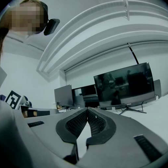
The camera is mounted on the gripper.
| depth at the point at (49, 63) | 139.9 cm |
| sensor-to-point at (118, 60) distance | 72.7 cm |
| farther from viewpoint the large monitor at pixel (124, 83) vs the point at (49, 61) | The point at (49, 61) |
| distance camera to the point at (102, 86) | 48.0 cm |
